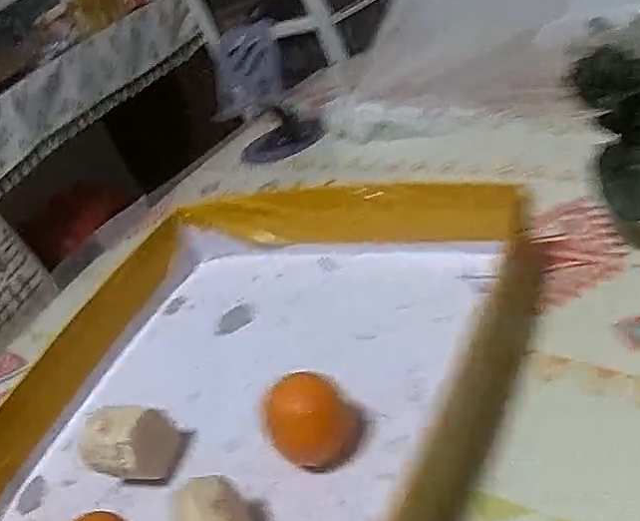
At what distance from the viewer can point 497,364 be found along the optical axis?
22.4cm

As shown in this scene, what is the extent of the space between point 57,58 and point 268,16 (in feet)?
1.691

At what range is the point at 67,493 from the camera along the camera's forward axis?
0.269 m

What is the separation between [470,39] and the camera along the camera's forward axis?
1.511 ft

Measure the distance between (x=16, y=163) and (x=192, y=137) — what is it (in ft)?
2.058

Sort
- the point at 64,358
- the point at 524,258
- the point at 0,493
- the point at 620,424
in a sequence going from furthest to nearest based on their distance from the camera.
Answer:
the point at 64,358, the point at 0,493, the point at 524,258, the point at 620,424

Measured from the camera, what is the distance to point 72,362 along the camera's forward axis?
1.065 ft

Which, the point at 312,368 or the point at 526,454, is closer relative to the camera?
the point at 526,454

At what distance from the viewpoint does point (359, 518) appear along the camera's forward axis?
0.203m

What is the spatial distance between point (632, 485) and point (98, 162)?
190.0cm

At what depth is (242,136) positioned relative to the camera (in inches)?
23.70

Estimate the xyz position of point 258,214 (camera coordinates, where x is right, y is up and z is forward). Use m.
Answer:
(-0.036, 0.028, 0.365)

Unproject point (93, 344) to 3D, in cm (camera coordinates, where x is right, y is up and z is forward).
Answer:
(-13.2, -4.5, 33.7)

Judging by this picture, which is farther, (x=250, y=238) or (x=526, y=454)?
(x=250, y=238)

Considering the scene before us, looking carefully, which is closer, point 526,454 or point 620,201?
point 526,454

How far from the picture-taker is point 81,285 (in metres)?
0.473

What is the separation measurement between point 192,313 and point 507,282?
0.196 meters

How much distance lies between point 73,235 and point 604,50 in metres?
1.422

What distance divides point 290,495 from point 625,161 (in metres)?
0.229

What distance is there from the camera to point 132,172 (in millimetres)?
1985

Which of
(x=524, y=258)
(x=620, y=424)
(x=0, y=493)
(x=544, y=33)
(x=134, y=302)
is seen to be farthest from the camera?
(x=544, y=33)

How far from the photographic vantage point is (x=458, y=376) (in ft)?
0.625

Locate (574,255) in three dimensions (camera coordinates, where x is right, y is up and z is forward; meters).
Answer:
(0.125, 0.008, 0.286)
